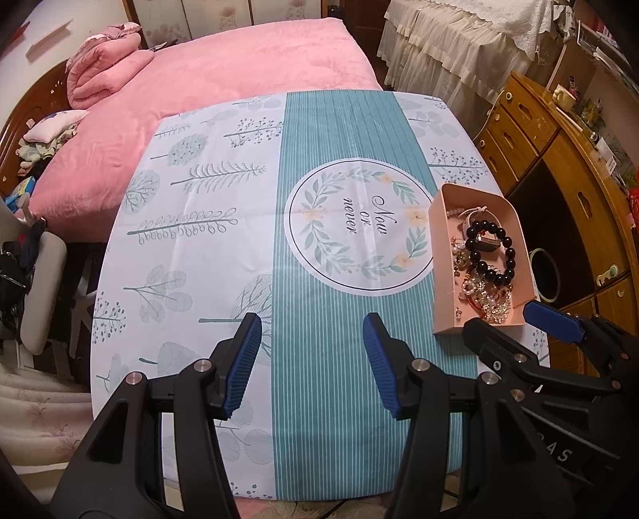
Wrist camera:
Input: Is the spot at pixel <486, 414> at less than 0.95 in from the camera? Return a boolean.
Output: false
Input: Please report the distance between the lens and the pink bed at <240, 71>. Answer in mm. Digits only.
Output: 787
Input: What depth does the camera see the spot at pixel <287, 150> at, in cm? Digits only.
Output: 36.4
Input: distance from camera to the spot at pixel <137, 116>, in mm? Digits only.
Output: 712
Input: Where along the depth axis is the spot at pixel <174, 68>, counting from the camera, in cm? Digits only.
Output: 94.2
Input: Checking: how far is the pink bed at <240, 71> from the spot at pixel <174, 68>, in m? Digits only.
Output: 0.594
